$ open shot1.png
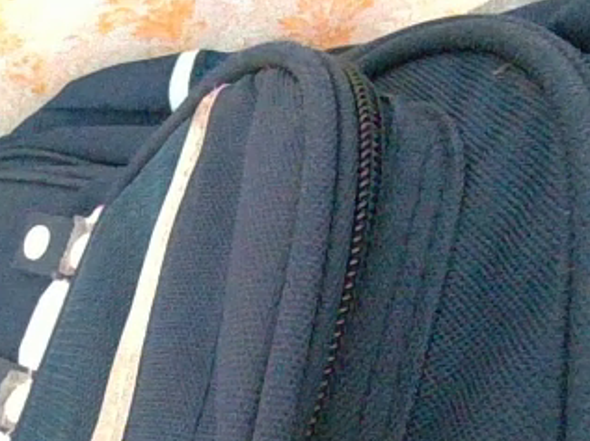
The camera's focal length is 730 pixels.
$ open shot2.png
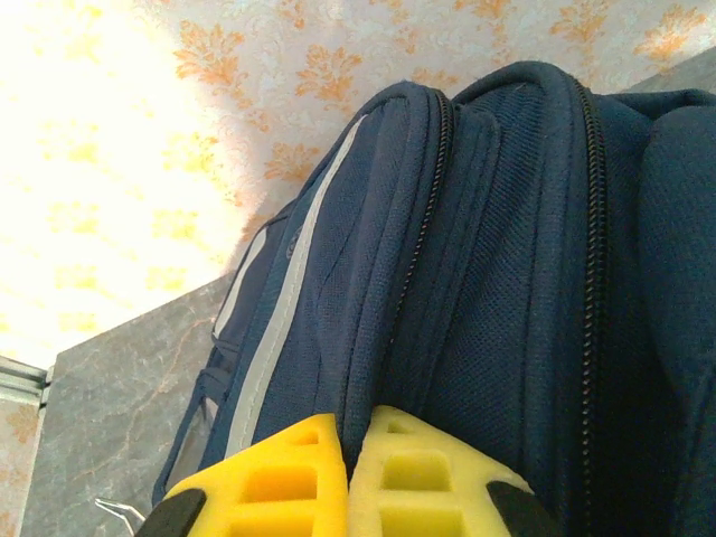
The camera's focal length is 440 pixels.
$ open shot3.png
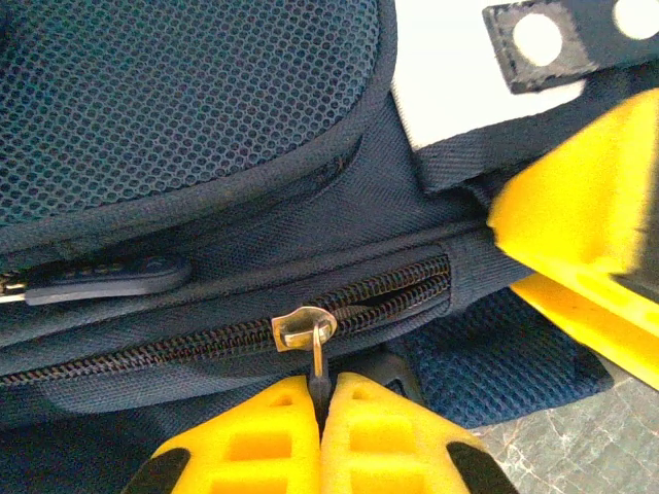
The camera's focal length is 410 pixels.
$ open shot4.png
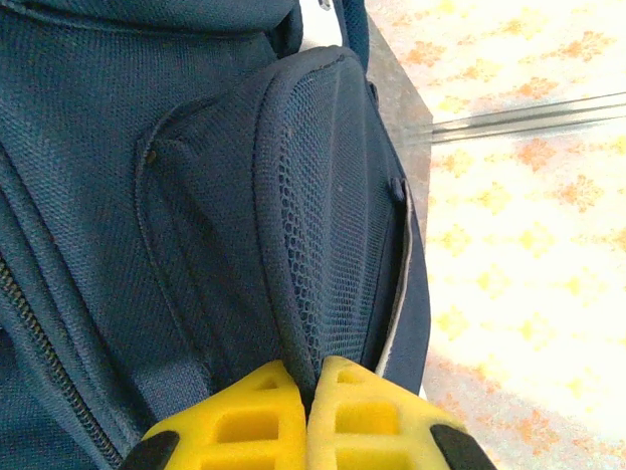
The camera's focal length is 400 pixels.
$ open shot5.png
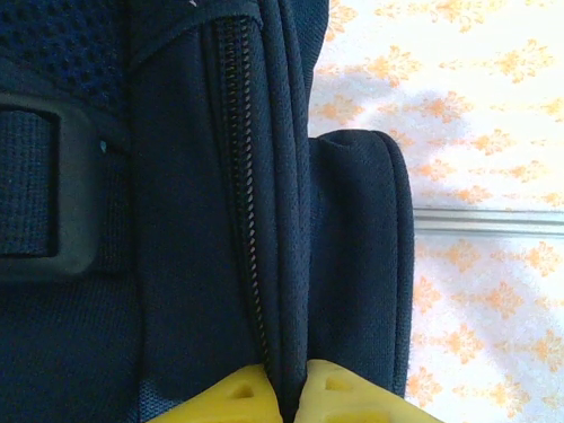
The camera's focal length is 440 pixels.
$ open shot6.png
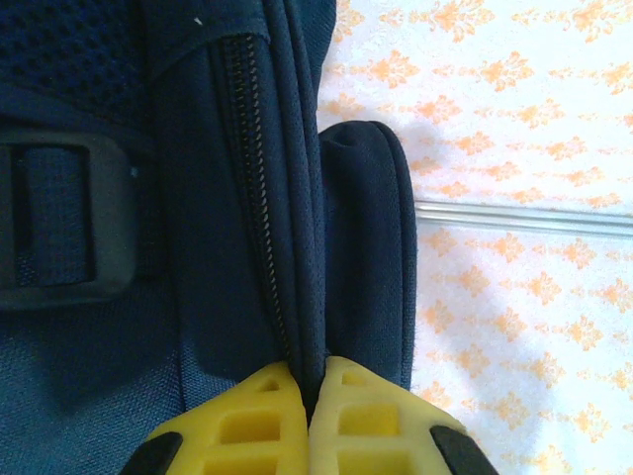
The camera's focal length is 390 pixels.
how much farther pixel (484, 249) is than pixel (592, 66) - 33 cm.
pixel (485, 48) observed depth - 40 cm.
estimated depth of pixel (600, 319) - 67 cm.
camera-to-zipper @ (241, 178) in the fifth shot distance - 8 cm.
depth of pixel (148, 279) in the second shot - 52 cm.
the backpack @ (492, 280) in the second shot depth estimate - 9 cm.
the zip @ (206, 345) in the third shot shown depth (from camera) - 10 cm.
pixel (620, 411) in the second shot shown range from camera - 8 cm.
